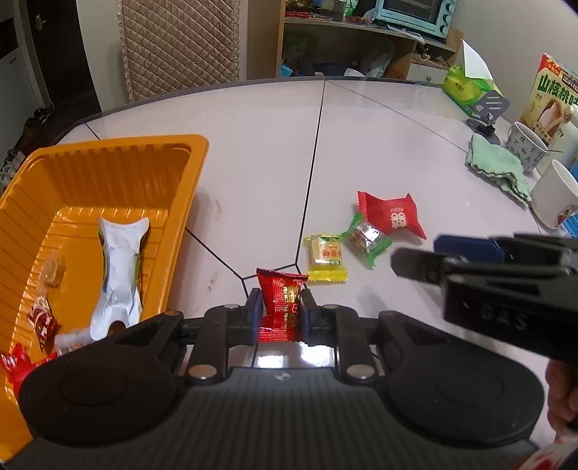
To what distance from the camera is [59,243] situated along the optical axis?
0.667ft

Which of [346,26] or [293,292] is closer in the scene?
[293,292]

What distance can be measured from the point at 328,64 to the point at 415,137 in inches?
35.69

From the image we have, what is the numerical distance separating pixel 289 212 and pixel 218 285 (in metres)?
0.095

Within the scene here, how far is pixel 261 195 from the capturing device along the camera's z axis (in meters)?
0.261

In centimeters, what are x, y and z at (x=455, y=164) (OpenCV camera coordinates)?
(25.5, -9.3, 32.8)

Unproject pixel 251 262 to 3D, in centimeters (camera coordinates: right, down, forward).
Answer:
(-2.4, 2.8, 21.6)

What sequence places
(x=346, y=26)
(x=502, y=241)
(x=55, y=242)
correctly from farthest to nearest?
(x=346, y=26) > (x=55, y=242) > (x=502, y=241)

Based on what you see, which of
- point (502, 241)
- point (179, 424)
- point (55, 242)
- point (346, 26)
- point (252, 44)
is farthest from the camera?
point (252, 44)

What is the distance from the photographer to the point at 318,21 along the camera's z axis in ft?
2.246

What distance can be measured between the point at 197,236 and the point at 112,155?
0.109m

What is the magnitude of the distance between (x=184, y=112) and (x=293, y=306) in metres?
0.332

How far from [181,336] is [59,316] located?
6.97 inches

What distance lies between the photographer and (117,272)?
16.9cm

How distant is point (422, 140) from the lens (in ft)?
1.166

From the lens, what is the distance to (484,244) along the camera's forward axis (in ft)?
0.441

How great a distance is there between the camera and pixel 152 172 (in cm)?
21.1

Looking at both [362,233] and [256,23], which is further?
[256,23]

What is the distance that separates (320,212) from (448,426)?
0.740ft

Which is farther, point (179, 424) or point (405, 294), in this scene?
point (405, 294)

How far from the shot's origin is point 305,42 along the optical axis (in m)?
1.067

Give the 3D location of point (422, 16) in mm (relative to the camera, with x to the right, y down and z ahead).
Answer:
(625, -941, 789)

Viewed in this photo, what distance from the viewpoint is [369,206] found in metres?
0.239
